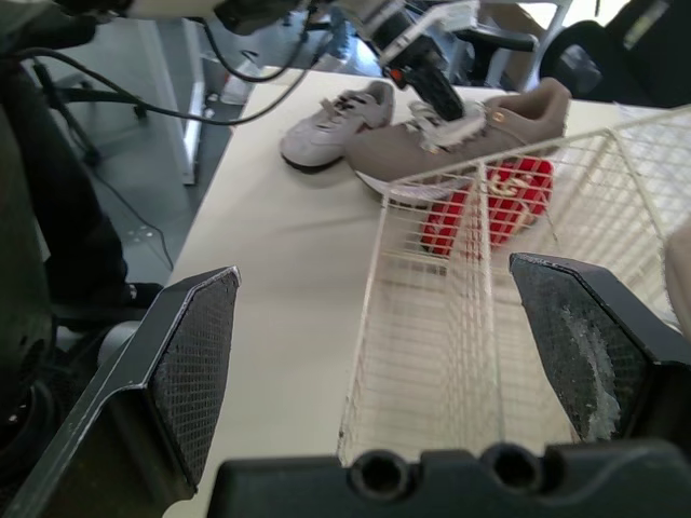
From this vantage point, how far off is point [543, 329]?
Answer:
8.8 centimetres
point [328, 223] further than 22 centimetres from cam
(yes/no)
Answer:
yes
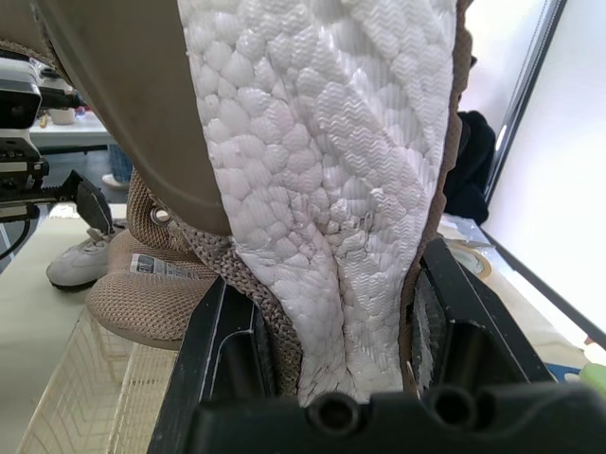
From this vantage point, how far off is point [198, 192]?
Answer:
6.2 centimetres
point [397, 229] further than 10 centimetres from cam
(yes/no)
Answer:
no
